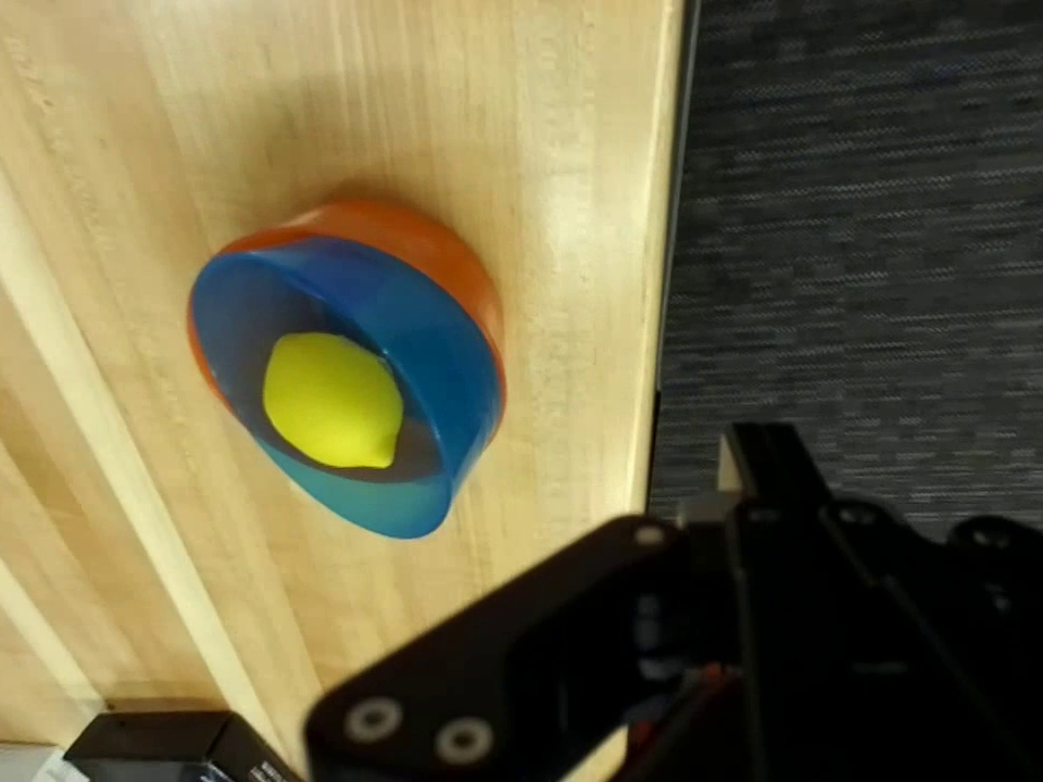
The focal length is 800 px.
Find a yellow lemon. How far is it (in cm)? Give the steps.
Location: (331, 399)
Opposite edges: (262, 384), (402, 417)
Size in pixels = sqrt((402 - 262)**2 + (417 - 384)**2) = 144 px
Physical size ~ 5.2 cm
Distance from the camera = focal length * physical size / size in pixels = 800 * 5.2 / 144 = 28.9 cm
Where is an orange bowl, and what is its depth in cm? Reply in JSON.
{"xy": [407, 230], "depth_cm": 27.9}
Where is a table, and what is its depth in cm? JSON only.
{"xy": [566, 326], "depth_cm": 32.4}
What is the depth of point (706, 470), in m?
1.822
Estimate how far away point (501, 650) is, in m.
0.094
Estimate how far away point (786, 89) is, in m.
1.255
